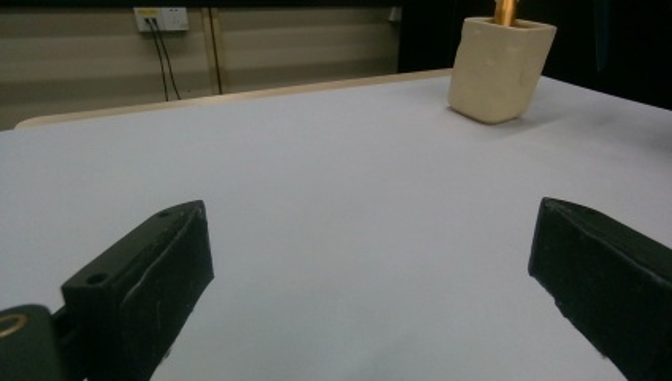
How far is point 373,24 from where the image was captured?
67.91 inches

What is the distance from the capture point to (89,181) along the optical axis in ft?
0.890

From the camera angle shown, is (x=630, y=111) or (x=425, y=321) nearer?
(x=425, y=321)

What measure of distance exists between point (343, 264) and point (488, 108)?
29.2 cm

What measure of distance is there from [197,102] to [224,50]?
1084 mm

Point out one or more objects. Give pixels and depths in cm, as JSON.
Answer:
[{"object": "cup", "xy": [500, 67], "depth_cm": 37.3}]

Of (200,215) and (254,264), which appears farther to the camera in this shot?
(254,264)

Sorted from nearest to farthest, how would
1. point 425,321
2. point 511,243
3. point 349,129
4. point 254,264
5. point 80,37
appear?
point 425,321 < point 254,264 < point 511,243 < point 349,129 < point 80,37

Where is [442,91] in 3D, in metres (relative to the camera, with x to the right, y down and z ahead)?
(0.163, -0.149, 0.517)

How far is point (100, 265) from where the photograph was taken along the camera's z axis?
0.062 metres

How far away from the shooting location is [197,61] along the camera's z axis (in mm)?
1382

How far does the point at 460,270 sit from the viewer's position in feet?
0.696

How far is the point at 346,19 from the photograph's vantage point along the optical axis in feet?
5.379

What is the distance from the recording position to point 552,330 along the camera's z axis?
17.9 centimetres

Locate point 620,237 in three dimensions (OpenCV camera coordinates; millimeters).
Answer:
(58, 10, 69)

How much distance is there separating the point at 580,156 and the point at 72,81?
4.856ft

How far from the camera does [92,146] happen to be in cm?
31.9

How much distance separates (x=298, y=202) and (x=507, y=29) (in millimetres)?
286
